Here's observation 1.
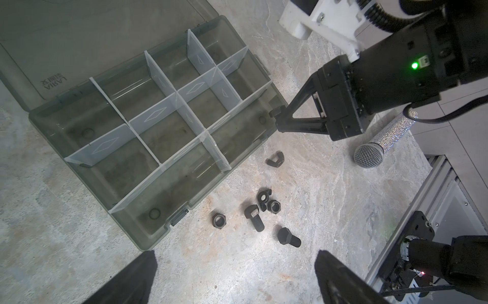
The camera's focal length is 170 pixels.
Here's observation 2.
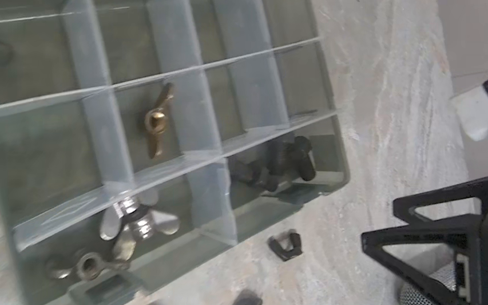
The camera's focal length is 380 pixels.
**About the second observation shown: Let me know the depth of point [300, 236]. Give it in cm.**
40.9cm

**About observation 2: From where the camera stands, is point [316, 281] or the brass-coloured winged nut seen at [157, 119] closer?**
the brass-coloured winged nut seen at [157, 119]

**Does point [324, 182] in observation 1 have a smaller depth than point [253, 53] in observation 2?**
no

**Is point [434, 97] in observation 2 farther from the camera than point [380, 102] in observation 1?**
yes

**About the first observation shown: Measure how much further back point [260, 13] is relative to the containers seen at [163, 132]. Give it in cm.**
10.2cm

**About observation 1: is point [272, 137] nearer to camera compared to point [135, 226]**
no

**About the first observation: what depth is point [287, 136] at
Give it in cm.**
34.7cm

